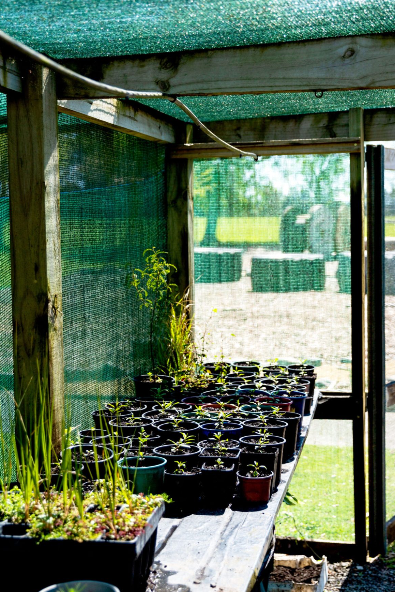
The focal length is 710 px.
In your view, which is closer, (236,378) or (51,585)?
(51,585)

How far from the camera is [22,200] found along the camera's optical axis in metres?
2.49

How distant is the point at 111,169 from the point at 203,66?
92cm

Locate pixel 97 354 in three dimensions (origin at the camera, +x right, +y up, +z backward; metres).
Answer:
(-0.46, -0.26, -3.29)

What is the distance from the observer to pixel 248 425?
296 cm

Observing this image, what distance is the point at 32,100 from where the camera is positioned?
2.46 m

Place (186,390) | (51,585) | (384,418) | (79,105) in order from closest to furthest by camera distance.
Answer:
(51,585) < (79,105) < (186,390) < (384,418)

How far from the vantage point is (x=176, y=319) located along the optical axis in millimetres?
4043

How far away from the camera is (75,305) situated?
3047mm

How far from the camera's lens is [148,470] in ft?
7.77

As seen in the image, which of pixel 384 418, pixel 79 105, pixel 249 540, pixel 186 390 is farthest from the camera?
pixel 384 418

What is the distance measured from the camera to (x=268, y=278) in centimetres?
435

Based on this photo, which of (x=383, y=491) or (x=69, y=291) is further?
(x=383, y=491)

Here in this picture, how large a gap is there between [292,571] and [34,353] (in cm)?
208

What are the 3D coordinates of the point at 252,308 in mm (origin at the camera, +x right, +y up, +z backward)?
(336, -75, -4374)

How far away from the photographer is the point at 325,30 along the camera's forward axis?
8.08 feet

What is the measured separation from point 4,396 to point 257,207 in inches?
88.1

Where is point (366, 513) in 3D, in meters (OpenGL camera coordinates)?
(1.06, -1.36, -4.56)

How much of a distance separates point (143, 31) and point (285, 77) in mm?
543

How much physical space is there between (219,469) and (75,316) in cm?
98

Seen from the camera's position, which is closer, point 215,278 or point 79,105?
point 79,105

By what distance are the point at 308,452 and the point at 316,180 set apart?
1.67 m

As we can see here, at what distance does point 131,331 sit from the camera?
368 cm
